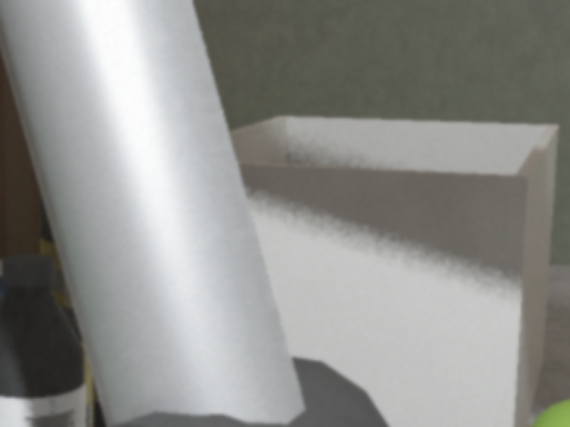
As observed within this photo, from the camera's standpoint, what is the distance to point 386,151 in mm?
1181

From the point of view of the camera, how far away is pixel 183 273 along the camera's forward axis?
0.480 m

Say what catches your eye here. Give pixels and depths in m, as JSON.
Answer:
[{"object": "bottle", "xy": [25, 416], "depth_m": 0.676}]

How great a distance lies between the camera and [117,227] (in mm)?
480

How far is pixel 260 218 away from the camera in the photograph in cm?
83.2

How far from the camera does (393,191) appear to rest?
31.73 inches

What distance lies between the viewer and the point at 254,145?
1.097 m

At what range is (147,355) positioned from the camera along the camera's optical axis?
1.576ft

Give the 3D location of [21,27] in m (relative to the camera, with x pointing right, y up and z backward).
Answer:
(-0.105, 0.074, -0.488)

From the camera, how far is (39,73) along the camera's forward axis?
0.486 meters
